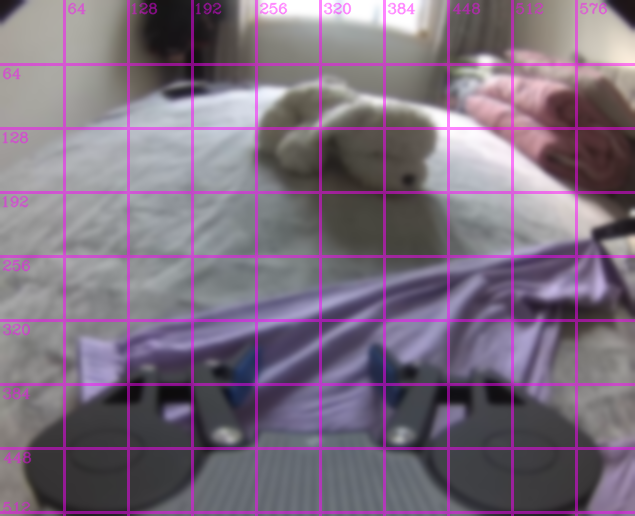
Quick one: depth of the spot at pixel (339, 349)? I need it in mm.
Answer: 171 millimeters
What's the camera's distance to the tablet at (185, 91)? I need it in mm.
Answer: 1041 millimeters
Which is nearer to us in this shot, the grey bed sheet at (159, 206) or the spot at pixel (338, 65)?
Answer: the grey bed sheet at (159, 206)
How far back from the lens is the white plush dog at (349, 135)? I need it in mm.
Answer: 319 millimeters
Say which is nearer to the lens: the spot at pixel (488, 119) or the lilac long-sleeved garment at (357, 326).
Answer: the lilac long-sleeved garment at (357, 326)
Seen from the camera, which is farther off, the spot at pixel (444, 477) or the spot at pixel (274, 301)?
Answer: the spot at pixel (274, 301)
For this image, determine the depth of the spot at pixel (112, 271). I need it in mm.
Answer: 207 millimeters
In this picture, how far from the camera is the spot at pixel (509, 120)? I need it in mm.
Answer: 763 millimeters
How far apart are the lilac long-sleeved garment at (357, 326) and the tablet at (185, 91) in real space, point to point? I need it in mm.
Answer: 1359 millimeters
